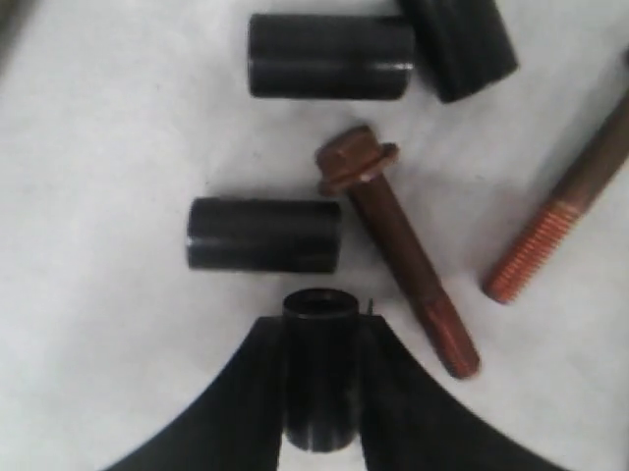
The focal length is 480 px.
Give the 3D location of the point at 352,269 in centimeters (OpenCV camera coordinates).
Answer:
(0.9, 1.3, 11.7)

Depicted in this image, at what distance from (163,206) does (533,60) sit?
0.289ft

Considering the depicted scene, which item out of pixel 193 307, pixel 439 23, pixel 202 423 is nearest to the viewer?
pixel 202 423

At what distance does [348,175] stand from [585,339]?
0.247ft

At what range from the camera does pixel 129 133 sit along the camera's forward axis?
10.7 cm

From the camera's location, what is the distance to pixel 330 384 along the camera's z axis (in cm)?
10.0

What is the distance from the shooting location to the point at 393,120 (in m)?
0.108

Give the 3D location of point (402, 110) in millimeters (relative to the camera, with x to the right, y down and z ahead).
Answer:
(19, -23, 108)

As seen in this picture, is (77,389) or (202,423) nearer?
(202,423)

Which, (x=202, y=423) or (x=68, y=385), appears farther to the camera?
(x=68, y=385)

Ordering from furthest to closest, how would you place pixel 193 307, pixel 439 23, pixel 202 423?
1. pixel 193 307
2. pixel 439 23
3. pixel 202 423

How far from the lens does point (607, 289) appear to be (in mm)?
120

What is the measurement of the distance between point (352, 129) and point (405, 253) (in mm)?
30

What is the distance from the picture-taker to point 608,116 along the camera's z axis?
0.360 feet

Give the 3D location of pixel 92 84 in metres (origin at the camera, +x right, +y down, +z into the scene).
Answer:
(-0.048, -0.028, 0.105)

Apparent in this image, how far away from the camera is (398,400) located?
0.257 feet

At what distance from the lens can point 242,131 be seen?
108 millimetres

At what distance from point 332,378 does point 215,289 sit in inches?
1.40

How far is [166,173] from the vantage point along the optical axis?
110 mm

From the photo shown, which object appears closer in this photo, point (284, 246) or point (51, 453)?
point (284, 246)

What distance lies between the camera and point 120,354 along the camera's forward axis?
11.9cm

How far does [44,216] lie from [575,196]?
0.120 metres

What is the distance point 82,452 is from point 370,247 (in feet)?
0.296
